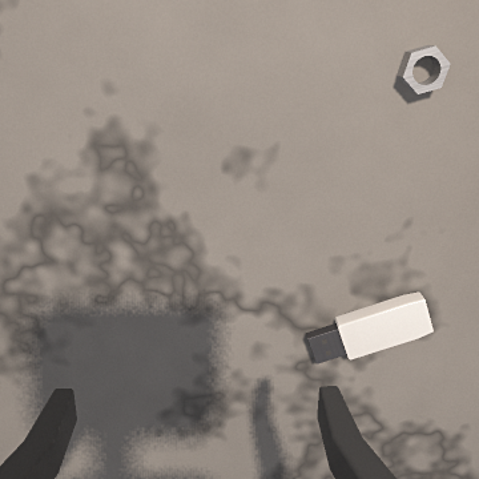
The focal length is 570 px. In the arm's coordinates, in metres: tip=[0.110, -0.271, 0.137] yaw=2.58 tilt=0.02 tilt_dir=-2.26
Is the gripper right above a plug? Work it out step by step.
Plug: pixel (371, 329)
Going straight down, the gripper lands at: (204, 279)
Gap right in the image ≈ 0.061 m
Gap up in the image ≈ -0.016 m
Image right, in the arm's axes = (cos(yaw), sin(yaw)) = (cos(2.58), sin(2.58)) = (-0.846, 0.533)
Image up, in the arm's axes = (-sin(yaw), cos(yaw)) = (-0.533, -0.846)
Move = gap right · image right + gap up · image up = 0.061 · (-0.846, 0.533) + (-0.016) · (-0.533, -0.846) = (-0.043, 0.046) m
Target = tip + move = (0.110, -0.271) + (-0.043, 0.046) = (0.067, -0.225) m
Length of the move = √((-0.043)² + 0.046²) = 0.063 m
Lined up (within 0.02 m)? 0.063 ≥ 0.02, so no
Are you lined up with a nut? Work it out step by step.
Nut: pixel (435, 76)
Going straight down, the gripper lands at: (204, 279)
Gap right in the image ≈ 0.072 m
Gap up in the image ≈ 0.073 m
Image right, in the arm's axes = (cos(yaw), sin(yaw)) = (cos(2.58), sin(2.58)) = (-0.846, 0.533)
Image up, in the arm's axes = (-sin(yaw), cos(yaw)) = (-0.533, -0.846)
Move = gap right · image right + gap up · image up = 0.072 · (-0.846, 0.533) + 0.073 · (-0.533, -0.846) = (-0.100, -0.023) m
Target = tip + move = (0.110, -0.271) + (-0.100, -0.023) = (0.010, -0.294) m
Length of the move = √((-0.100)² + (-0.023)²) = 0.103 m
Lined up (within 0.02 m)? 0.103 ≥ 0.02, so no
